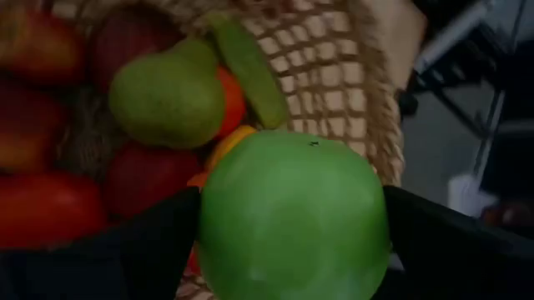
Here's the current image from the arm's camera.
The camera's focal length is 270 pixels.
Input: Tell me the distance from the camera to the green apple seen at <291, 212>. (Unit: mm) Roughly is fine. If it isn't there, say 'unknown'.
Output: roughly 82 mm
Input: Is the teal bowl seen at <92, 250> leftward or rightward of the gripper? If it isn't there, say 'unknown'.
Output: unknown
